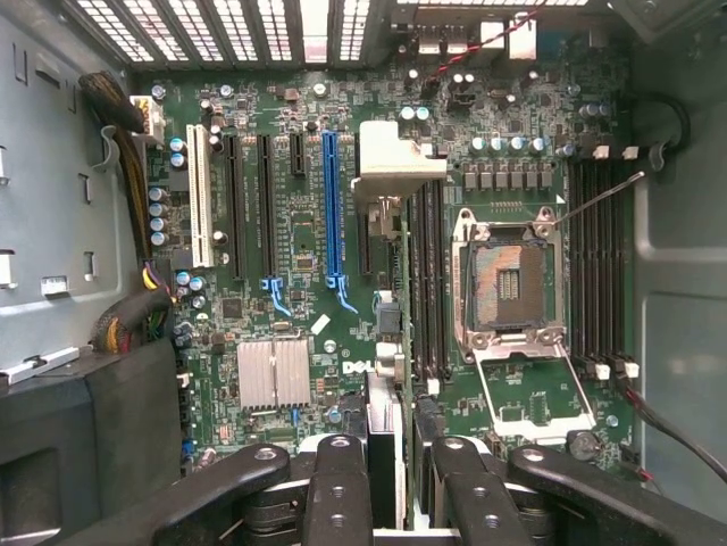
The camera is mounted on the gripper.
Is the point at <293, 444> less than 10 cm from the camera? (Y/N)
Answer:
N
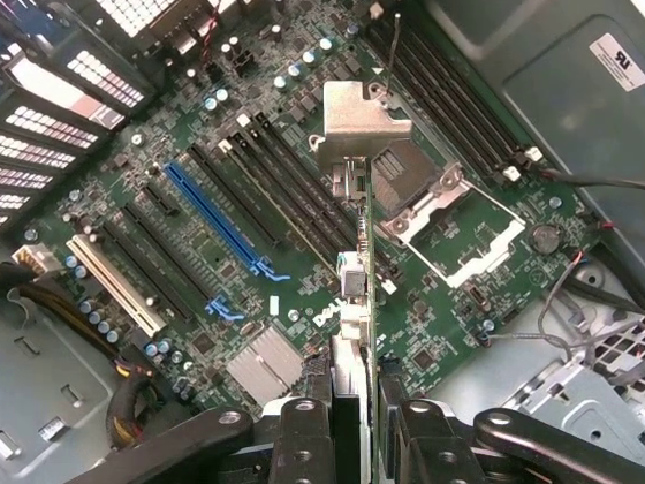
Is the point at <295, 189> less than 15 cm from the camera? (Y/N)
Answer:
N
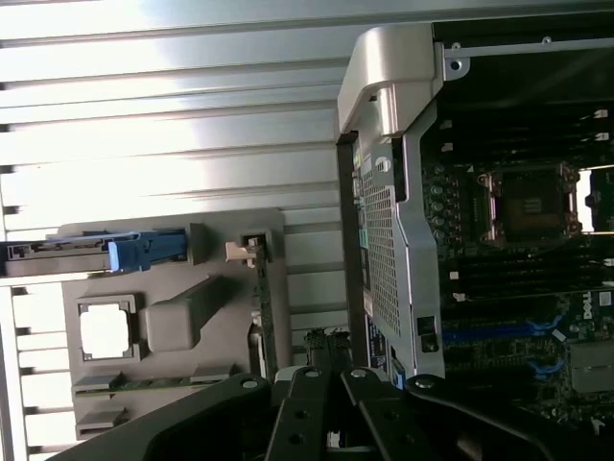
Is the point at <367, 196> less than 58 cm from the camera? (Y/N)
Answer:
Y
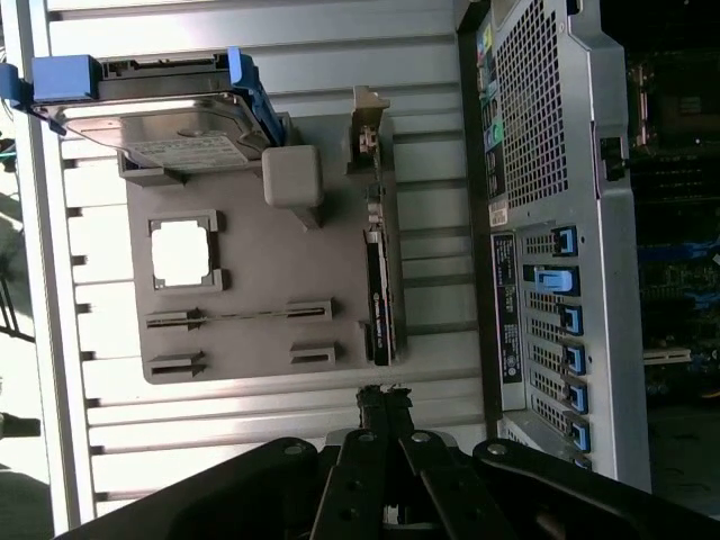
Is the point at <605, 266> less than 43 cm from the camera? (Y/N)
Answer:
Y
